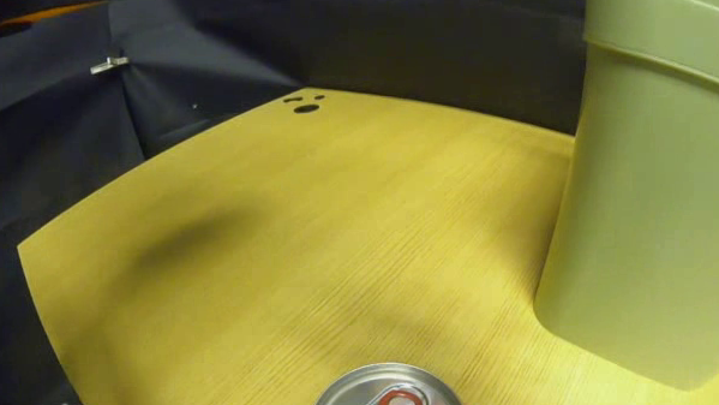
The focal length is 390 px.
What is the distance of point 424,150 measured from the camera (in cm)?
42.8

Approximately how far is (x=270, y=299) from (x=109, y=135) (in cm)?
70.2

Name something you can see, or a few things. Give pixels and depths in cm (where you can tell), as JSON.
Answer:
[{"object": "wooden table", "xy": [339, 234], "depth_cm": 30.8}, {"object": "pale green bin", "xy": [699, 188]}]

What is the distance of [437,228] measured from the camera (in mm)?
303

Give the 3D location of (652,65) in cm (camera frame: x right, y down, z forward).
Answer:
(10.1, -6.3, 10.0)

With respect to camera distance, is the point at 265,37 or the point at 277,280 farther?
the point at 265,37

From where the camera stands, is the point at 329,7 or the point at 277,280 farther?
the point at 329,7

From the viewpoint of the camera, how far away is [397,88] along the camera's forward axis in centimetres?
58.5

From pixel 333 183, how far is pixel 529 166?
209mm

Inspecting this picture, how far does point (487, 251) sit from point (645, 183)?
0.16 m

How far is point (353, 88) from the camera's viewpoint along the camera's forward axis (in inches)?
24.85

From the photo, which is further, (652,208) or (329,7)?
(329,7)

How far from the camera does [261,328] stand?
231 millimetres

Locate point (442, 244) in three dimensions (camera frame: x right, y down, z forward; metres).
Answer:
(0.063, 0.036, 0.286)

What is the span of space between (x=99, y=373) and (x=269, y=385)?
0.14m

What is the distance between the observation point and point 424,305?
236mm

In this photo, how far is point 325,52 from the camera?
0.60 m

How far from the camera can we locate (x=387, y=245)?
29.1 centimetres
